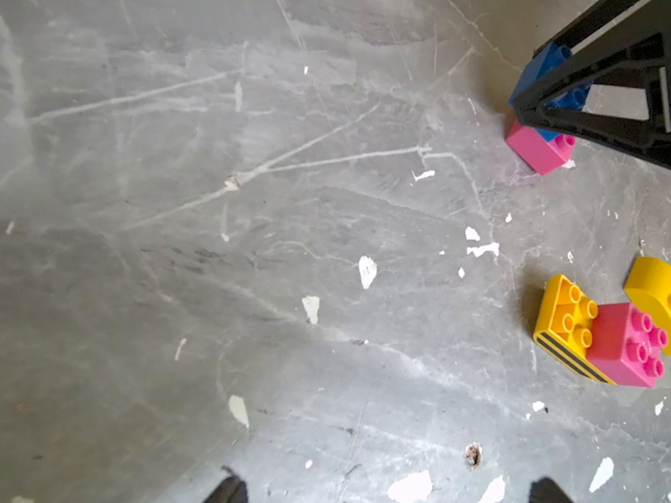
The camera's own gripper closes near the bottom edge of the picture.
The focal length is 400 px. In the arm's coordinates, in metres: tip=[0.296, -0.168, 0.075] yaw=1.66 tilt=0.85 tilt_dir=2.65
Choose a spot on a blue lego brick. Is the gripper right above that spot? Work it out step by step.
Blue lego brick: at (573, 103)
Where the gripper would land: (290, 451)
Error right in the image ≈ 0.117 m
Error up in the image ≈ 0.146 m
Image right, in the arm's axes = (cos(yaw), sin(yaw)) = (cos(1.66), sin(1.66)) = (-0.089, 0.996)
Image up, in the arm's axes = (-sin(yaw), cos(yaw)) = (-0.996, -0.089)
Move = error right × image right + error up × image up = 0.117 × (-0.089, 0.996) + 0.146 × (-0.996, -0.089) = (-0.156, 0.104) m
Target = tip + move = (0.296, -0.168) + (-0.156, 0.104) = (0.140, -0.064) m
Distance to move = √((-0.156)² + 0.104²) = 0.187 m
Lined up (within 0.02 m)? 0.187 ≥ 0.02, so no
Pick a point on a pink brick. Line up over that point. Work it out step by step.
Pink brick: at (629, 341)
Where the gripper would land: (290, 451)
Error right in the image ≈ 0.160 m
Error up in the image ≈ 0.040 m
Image right, in the arm's axes = (cos(yaw), sin(yaw)) = (cos(1.66), sin(1.66)) = (-0.089, 0.996)
Image up, in the arm's axes = (-sin(yaw), cos(yaw)) = (-0.996, -0.089)
Move = error right × image right + error up × image up = 0.160 × (-0.089, 0.996) + 0.040 × (-0.996, -0.089) = (-0.054, 0.156) m
Target = tip + move = (0.296, -0.168) + (-0.054, 0.156) = (0.242, -0.012) m
Distance to move = √((-0.054)² + 0.156²) = 0.165 m
Lined up before moving (within 0.02 m)? 0.165 ≥ 0.02, so no
